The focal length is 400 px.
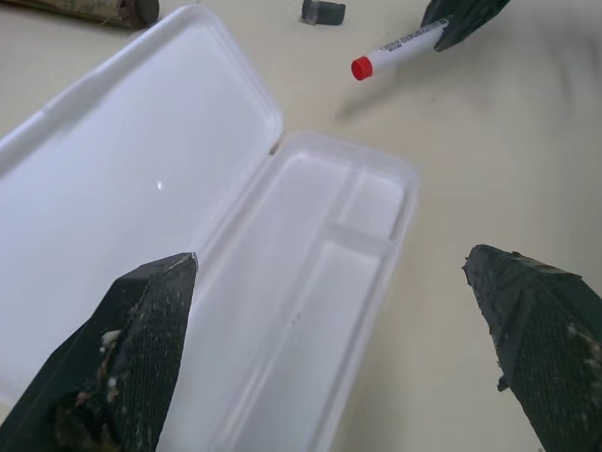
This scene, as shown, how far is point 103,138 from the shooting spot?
0.577 feet

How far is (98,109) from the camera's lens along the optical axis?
0.576 feet

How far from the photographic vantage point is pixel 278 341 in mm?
187

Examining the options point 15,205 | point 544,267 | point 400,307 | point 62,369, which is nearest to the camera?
point 62,369

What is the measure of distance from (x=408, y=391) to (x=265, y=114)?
0.178m

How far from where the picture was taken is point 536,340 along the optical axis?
73 mm

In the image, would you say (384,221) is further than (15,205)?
Yes

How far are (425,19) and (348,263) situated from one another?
0.192 metres

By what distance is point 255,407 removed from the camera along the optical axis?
0.170 m

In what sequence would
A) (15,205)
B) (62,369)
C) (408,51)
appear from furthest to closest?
1. (408,51)
2. (15,205)
3. (62,369)

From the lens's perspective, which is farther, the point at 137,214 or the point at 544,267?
the point at 137,214

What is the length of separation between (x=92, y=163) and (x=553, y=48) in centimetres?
37.4

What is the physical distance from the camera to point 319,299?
0.200 m

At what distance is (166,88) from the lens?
0.202 meters

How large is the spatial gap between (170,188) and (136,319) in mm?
143

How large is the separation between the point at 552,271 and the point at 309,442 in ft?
0.413

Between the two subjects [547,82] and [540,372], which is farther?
[547,82]

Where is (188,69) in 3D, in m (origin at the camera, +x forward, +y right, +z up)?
(0.212, -0.060, 0.083)

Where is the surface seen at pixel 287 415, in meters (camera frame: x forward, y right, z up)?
(0.168, -0.006, -0.081)

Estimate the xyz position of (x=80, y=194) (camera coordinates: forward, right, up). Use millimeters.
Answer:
(168, -93, 13)

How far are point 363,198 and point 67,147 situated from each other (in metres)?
0.153

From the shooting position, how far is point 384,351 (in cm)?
18.4

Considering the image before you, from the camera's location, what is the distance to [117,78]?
0.597 ft
